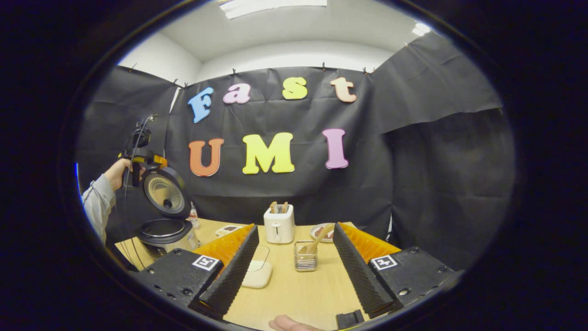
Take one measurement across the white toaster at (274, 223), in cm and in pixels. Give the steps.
True span ≈ 13.2 cm
Opposite edges: (264, 225), (294, 222)
Span in pixels = √((294 − 264)² + (225 − 222)²) = 30 px
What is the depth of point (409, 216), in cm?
70.7
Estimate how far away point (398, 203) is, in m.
0.847
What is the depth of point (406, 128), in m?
0.731
